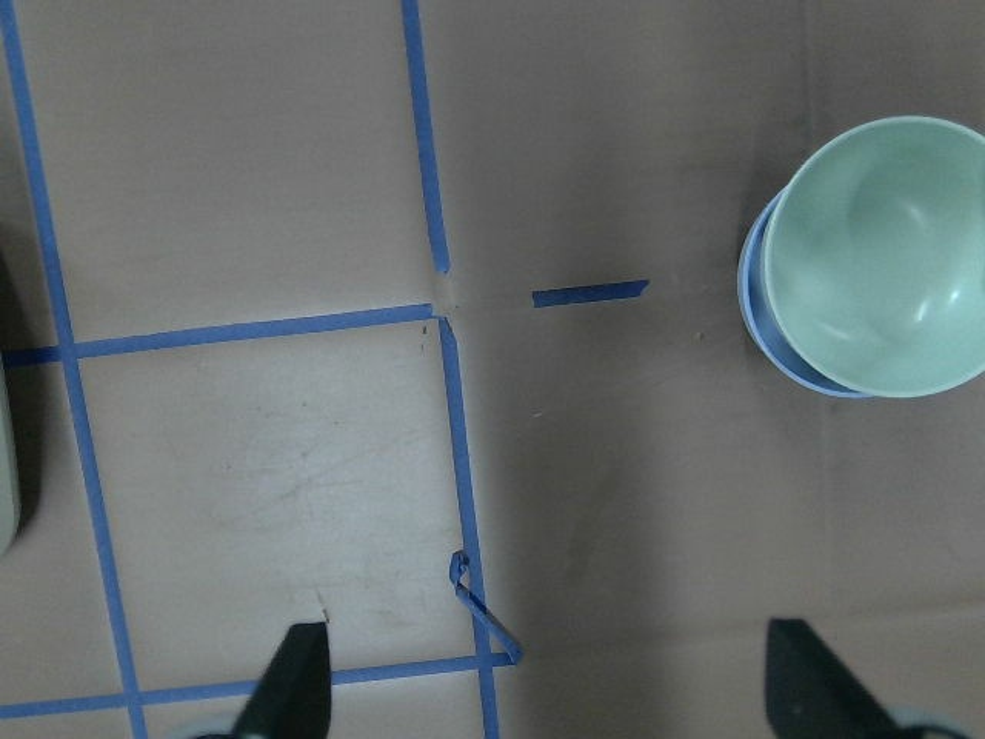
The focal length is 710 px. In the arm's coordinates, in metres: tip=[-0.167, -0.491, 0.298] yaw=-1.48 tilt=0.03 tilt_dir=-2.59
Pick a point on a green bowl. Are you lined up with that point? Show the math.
Green bowl: pixel (873, 245)
Spot straight below the gripper: (510, 400)
Offset right in the picture ≈ 0.223 m
Offset up in the picture ≈ 0.097 m
Picture right, in the arm's axes = (cos(yaw), sin(yaw)) = (cos(-1.48), sin(-1.48)) = (0.091, -0.996)
Picture up, in the arm's axes = (-sin(yaw), cos(yaw)) = (0.996, 0.091)
Move = offset right × picture right + offset up × picture up = 0.223 × (0.091, -0.996) + 0.097 × (0.996, 0.091) = (0.117, -0.213) m
Target = tip + move = (-0.167, -0.491) + (0.117, -0.213) = (-0.050, -0.704) m
Distance to move = √(0.117² + (-0.213)²) = 0.243 m
Lined up (within 0.02 m)? 0.243 ≥ 0.02, so no
